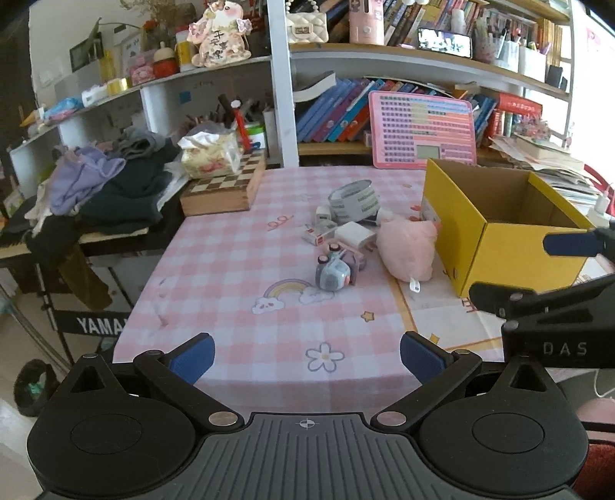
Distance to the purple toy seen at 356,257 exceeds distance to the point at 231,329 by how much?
68 millimetres
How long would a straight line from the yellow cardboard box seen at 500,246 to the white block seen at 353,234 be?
216 millimetres
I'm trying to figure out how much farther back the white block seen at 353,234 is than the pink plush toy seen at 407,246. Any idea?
88 millimetres
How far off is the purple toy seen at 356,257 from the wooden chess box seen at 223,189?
311 millimetres
